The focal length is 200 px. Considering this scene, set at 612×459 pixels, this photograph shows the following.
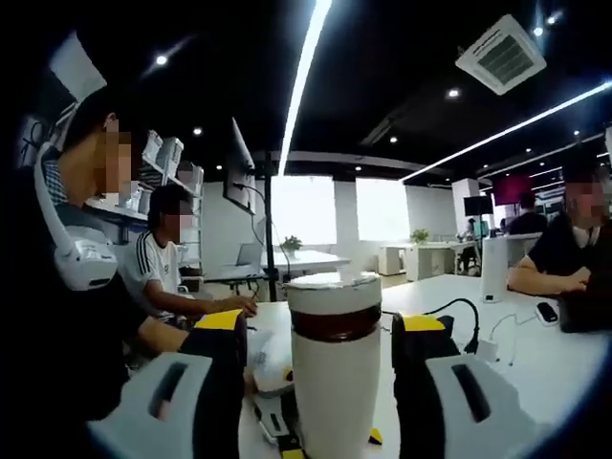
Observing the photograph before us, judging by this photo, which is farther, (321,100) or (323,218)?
(323,218)

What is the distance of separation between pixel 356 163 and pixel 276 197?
2.12 meters

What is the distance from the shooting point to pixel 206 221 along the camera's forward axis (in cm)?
416.0

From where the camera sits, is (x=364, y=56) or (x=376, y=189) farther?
(x=376, y=189)

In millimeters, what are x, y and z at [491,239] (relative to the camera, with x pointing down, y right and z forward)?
(55, 570, 479)

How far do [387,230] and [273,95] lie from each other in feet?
14.70

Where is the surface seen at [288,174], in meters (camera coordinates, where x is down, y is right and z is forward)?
(-1.241, -0.746, 5.056)

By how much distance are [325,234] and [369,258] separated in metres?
1.34

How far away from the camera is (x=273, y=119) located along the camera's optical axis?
9.657 feet

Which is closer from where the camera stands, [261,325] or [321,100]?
[261,325]

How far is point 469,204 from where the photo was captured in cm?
293.2

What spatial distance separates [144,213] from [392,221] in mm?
5592

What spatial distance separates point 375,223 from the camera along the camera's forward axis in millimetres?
5390

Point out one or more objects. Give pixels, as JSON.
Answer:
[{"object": "brown band", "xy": [338, 323]}, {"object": "white cylinder", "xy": [494, 267]}, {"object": "phone", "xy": [547, 311]}]

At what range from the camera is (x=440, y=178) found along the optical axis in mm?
5650

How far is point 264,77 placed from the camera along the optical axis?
6.594 feet

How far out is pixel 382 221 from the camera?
5.44 metres

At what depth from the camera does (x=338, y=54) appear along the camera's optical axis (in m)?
1.71
